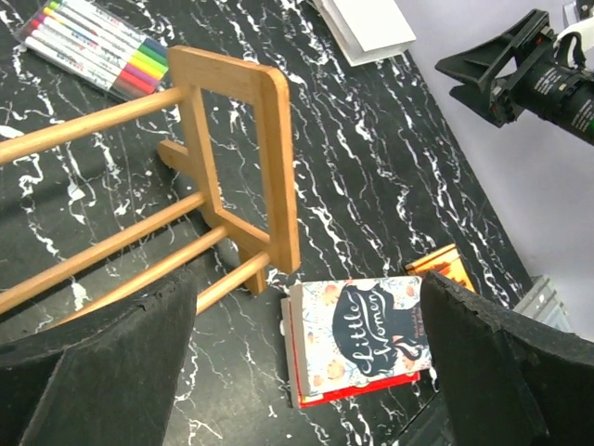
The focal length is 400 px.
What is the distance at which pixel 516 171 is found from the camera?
30.26 inches

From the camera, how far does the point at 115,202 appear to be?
0.449 meters

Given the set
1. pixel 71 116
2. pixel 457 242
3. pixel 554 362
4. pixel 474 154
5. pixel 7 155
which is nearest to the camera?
pixel 554 362

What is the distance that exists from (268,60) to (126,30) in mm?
205

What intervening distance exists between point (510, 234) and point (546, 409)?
0.828 metres

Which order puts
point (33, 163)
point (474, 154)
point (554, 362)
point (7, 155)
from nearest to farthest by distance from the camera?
point (554, 362) → point (7, 155) → point (33, 163) → point (474, 154)

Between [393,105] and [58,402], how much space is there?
2.445 feet

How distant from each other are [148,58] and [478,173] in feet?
2.090

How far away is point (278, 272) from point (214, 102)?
0.808ft

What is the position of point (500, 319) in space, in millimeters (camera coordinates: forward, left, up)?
(91, -48, -23)

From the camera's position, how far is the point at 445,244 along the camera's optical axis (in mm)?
692

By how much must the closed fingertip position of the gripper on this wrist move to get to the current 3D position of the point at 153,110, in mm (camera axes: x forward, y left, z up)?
(220, 133, 121)

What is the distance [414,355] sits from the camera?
21.04 inches

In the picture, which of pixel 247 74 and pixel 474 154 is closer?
pixel 247 74

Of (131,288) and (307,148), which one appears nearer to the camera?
(131,288)

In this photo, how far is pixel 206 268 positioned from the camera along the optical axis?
1.561 feet

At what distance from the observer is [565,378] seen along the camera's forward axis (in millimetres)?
61

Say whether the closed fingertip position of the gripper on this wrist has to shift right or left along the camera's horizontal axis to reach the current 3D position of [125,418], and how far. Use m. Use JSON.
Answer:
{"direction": "left", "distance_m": 0.043}

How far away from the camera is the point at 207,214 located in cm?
47.0

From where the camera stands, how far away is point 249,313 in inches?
19.04

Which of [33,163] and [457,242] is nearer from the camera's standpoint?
[33,163]

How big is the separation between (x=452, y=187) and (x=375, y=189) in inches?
7.70

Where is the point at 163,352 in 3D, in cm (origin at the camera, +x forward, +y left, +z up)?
(11.6, 3.8, -3.7)

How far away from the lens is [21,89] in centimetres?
43.9

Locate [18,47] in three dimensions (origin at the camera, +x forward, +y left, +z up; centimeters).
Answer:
(45.0, 30.6, 19.2)

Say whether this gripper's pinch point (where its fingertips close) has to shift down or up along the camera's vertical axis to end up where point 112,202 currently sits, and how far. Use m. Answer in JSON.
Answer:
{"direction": "up", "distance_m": 0.042}

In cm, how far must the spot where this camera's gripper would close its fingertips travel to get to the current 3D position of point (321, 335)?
34.3
